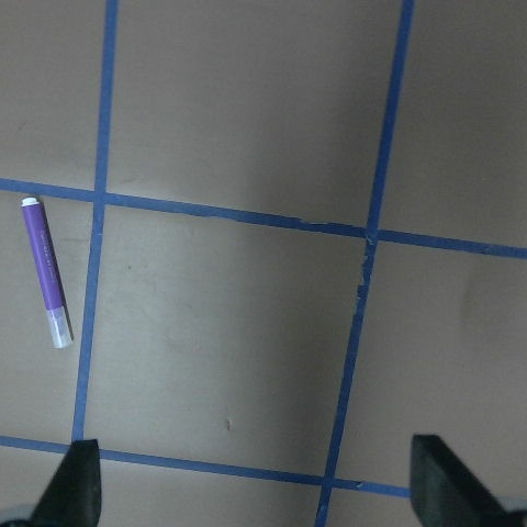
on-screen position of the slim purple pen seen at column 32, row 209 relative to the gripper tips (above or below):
Above.
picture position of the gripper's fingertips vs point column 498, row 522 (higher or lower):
Higher.
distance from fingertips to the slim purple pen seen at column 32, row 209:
0.336 m.
